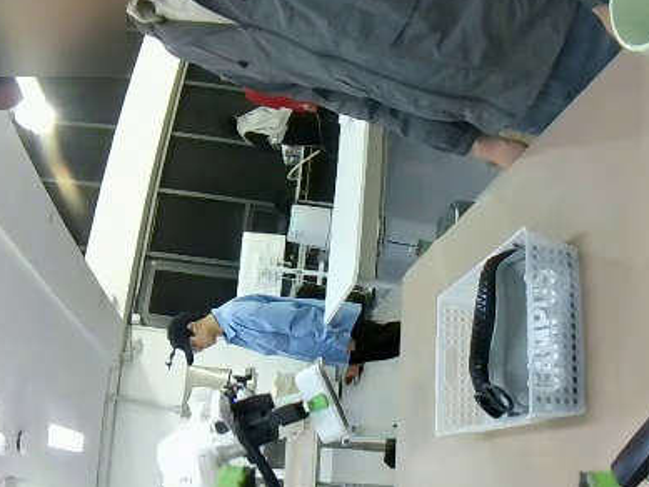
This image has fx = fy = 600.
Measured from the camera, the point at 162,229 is 7039 mm away.
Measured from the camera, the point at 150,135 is 6719 mm away.
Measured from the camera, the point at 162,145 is 6969 mm away.
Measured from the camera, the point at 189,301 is 6782 mm away.
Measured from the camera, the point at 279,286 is 5410 mm away.
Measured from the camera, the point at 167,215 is 7106 mm away.
